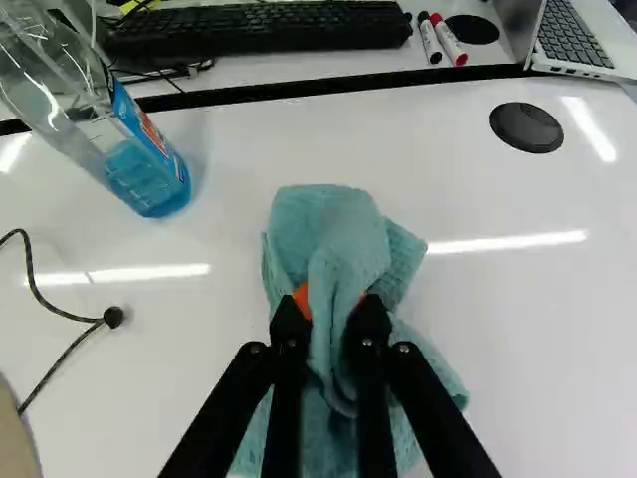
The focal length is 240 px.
1. depth of point <88, 277>
Report lengths in inches. Return JSON.
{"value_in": 8.9}
2. Which object, the bottle near <150, 183> or the green towel near <328, 229>, has more distance to the camera? Return JSON.
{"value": "bottle"}
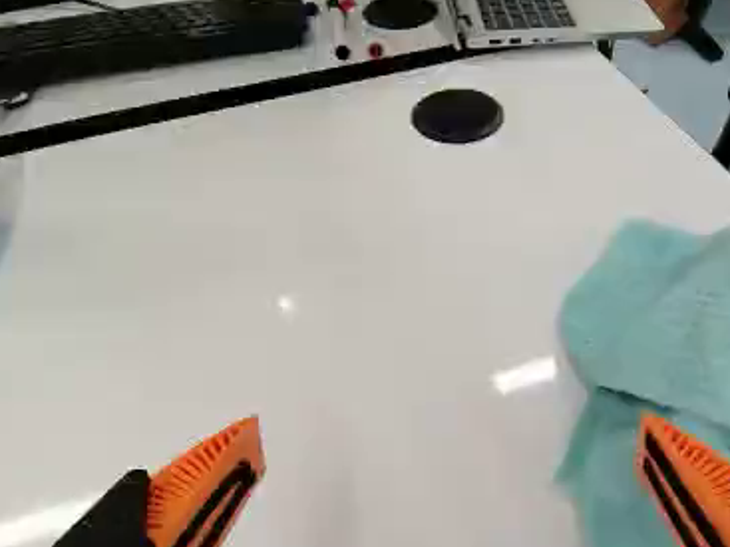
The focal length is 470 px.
3. depth of point <337, 454>
Report lengths in inches. Return JSON.
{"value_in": 10.7}
4. Which object, point <339, 333> or point <589, 76>, has more distance to the camera? Return JSON.
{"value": "point <589, 76>"}
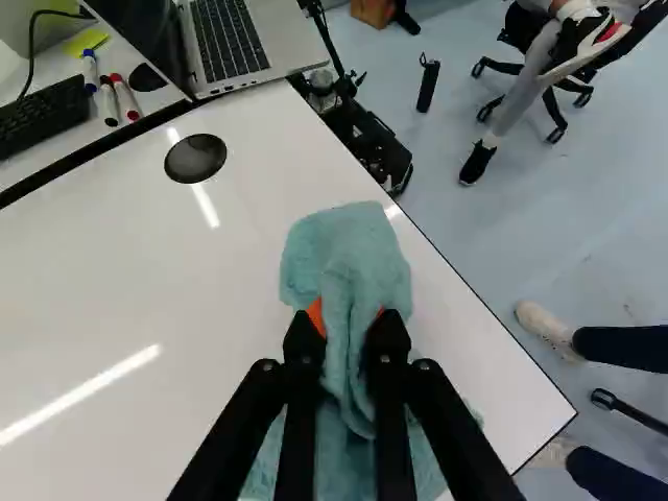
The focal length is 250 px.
5. depth of the green towel near <349, 251>
Report lengths in inches. Return JSON.
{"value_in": 5.7}
6. Which object, point <578, 255> or point <447, 13>, has more distance to the camera? Return JSON.
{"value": "point <447, 13>"}
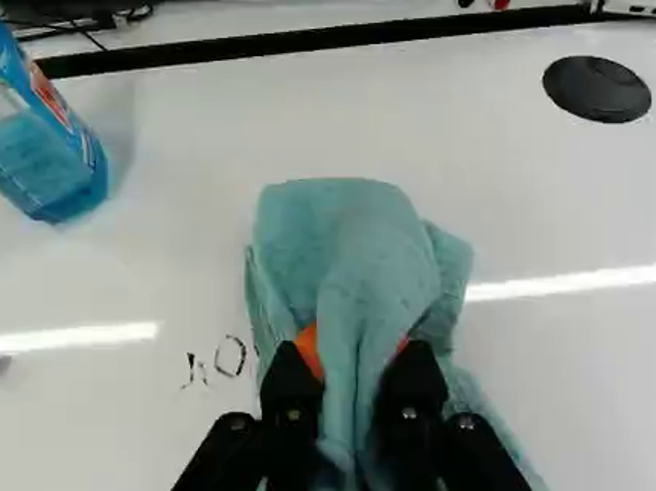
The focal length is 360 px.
7. depth of the green towel near <359, 248>
Report lengths in inches. Return JSON.
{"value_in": 5.5}
8. Which object, point <265, 421> or point <571, 98>, has more distance to the camera? Return JSON.
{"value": "point <571, 98>"}
